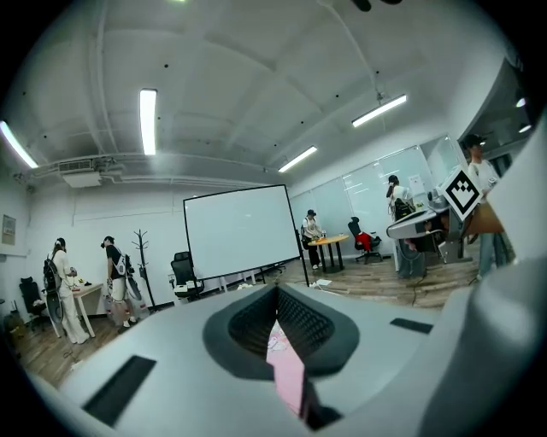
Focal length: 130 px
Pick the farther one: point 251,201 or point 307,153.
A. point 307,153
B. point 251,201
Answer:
A. point 307,153
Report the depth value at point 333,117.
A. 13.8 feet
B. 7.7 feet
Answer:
B. 7.7 feet
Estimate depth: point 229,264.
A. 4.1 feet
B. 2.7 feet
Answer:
A. 4.1 feet
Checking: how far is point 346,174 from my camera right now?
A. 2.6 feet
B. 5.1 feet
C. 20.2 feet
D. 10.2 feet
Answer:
D. 10.2 feet
